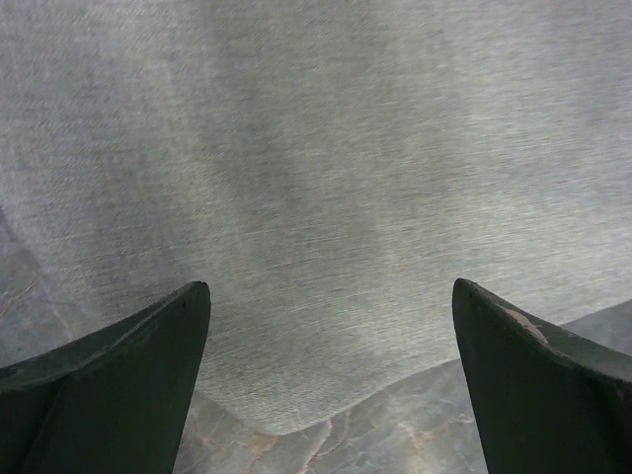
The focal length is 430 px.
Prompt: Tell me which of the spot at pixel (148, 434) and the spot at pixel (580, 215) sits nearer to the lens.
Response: The closer one is the spot at pixel (148, 434).

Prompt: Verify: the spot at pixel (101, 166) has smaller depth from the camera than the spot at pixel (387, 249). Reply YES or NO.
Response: YES

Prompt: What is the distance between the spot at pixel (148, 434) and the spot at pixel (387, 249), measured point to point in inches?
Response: Close to 4.7 in.

